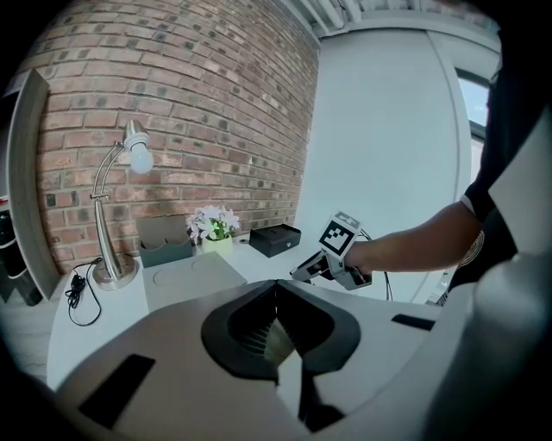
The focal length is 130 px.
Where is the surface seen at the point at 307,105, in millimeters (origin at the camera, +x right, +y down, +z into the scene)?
(259, -872, 799)

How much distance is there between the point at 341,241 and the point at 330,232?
0.027 meters

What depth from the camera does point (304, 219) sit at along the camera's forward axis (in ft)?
3.472

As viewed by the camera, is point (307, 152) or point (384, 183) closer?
point (384, 183)

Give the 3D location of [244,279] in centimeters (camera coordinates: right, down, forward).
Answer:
(-8.0, 16.7, 33.0)

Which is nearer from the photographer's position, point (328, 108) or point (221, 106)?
point (221, 106)

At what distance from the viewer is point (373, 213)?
729 millimetres

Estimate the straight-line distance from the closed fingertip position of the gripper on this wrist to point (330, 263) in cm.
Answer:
17.5

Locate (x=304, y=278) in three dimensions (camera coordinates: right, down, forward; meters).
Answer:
(0.074, 0.145, 0.292)

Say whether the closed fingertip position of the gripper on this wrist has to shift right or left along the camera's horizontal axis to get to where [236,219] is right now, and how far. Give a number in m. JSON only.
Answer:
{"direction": "left", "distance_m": 0.145}

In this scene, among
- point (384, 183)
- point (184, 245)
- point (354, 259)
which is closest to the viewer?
point (354, 259)

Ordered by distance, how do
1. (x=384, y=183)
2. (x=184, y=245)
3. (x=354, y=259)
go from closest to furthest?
(x=354, y=259)
(x=184, y=245)
(x=384, y=183)

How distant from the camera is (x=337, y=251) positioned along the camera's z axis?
230 mm

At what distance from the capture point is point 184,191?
1.415 feet

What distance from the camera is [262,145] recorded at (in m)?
0.637

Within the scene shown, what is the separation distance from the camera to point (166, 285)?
23.9cm

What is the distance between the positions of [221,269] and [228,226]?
148 millimetres

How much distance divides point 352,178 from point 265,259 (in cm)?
77.0

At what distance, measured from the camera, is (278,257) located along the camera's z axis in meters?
0.556

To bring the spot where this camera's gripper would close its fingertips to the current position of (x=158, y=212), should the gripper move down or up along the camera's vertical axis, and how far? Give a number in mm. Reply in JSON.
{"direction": "up", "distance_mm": 75}

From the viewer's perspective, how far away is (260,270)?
17.98 inches

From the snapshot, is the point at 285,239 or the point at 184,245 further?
the point at 285,239

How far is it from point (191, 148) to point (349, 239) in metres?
0.565

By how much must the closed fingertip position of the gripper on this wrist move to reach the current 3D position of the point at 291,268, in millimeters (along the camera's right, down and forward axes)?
(64, 147, 387)

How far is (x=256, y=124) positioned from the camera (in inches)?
22.25

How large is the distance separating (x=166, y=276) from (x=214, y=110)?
59.9 centimetres

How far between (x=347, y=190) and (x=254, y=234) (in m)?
0.695
